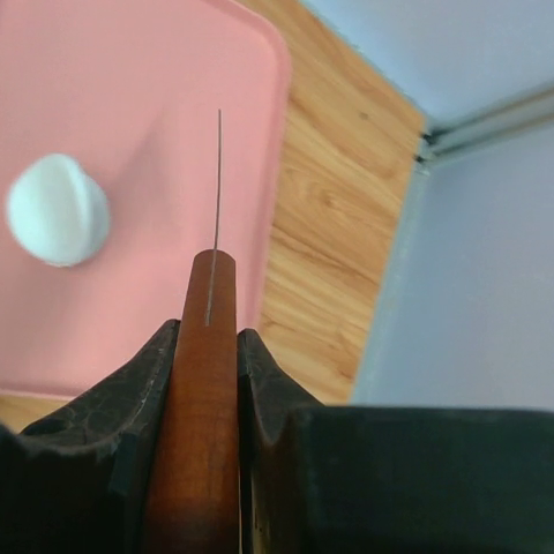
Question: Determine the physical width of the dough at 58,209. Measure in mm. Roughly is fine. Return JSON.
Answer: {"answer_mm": 64}

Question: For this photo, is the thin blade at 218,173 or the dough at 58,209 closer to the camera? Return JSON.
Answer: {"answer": "dough"}

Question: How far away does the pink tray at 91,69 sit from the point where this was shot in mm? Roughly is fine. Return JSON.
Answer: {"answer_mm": 324}

